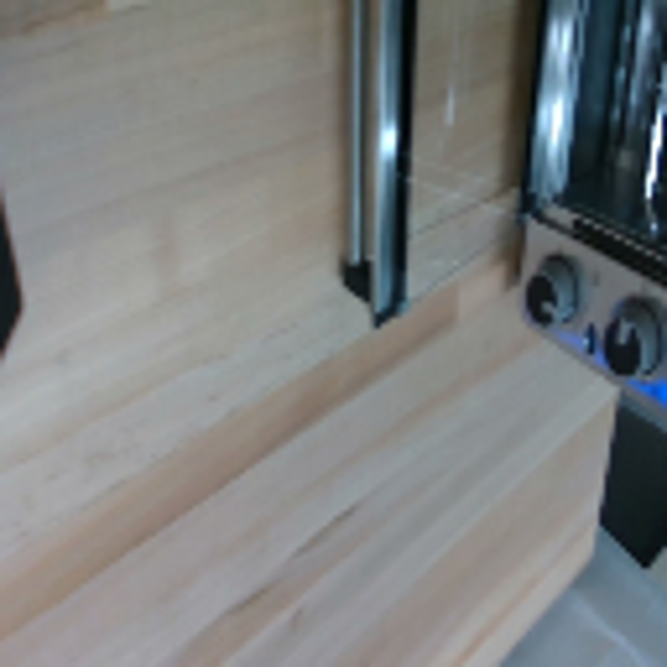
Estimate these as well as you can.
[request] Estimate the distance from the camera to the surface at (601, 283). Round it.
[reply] 19 inches
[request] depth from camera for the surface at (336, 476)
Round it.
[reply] 19 inches
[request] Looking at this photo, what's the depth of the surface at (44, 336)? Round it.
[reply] 12 inches
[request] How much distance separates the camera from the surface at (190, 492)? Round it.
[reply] 16 inches
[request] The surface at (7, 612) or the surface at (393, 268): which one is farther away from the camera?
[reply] the surface at (393, 268)
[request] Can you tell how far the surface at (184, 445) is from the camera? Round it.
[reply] 15 inches
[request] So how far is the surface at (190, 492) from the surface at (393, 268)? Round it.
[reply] 6 inches
